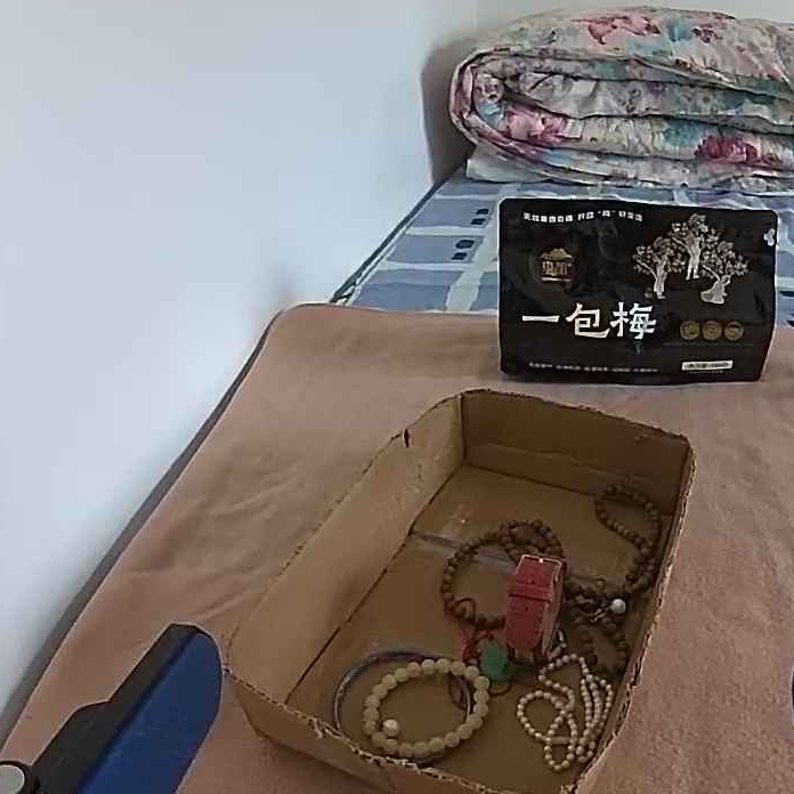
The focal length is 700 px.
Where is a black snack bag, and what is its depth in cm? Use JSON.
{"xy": [635, 291], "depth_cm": 56.0}
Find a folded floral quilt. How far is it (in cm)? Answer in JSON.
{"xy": [658, 100], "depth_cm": 109.7}
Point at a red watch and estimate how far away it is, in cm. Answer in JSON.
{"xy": [533, 605], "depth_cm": 32.5}
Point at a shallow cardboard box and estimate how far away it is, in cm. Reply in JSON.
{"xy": [316, 562], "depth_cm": 35.6}
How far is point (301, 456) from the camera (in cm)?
51.3
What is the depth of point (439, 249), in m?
0.925
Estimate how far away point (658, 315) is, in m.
0.566
